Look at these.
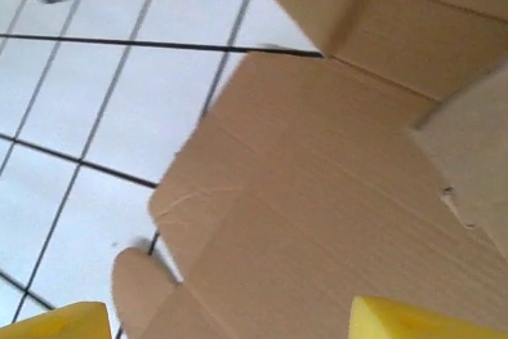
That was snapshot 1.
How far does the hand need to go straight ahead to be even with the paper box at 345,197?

~5.7 inches

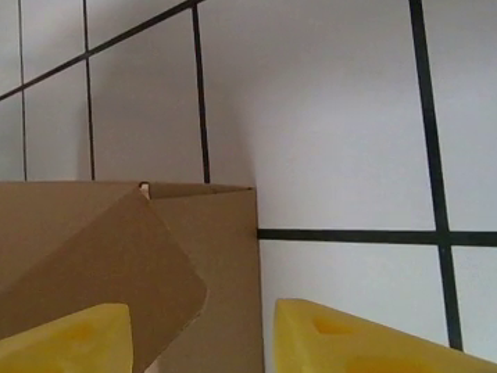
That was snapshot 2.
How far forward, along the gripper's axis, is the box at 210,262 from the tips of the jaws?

~3.4 inches

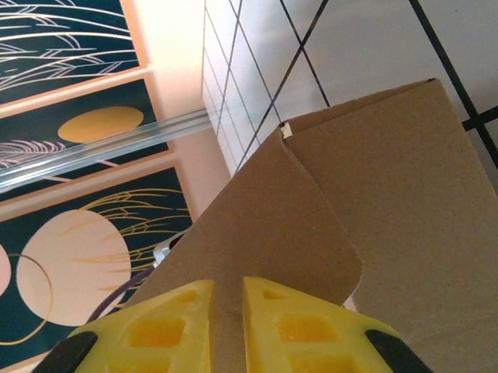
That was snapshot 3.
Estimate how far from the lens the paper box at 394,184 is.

~4.2 inches

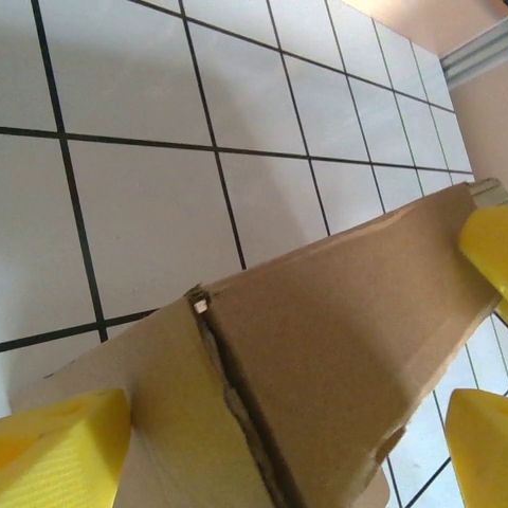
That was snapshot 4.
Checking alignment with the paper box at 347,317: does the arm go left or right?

right

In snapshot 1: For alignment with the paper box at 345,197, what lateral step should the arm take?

right by 2.4 inches

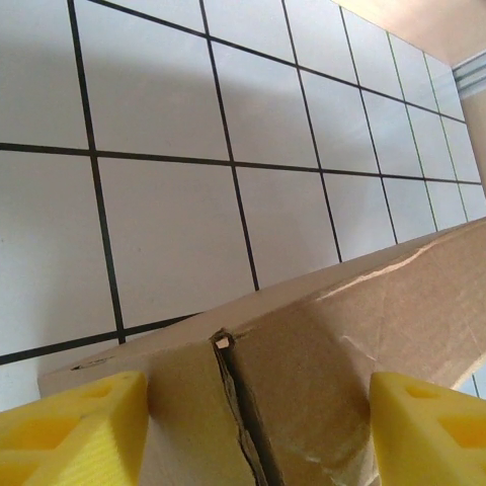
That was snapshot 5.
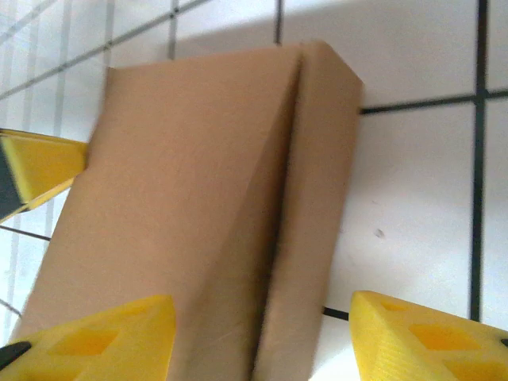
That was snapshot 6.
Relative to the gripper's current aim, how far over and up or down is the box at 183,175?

left by 1.3 inches, then up by 0.8 inches

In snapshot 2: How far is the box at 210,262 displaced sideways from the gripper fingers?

right by 0.2 inches

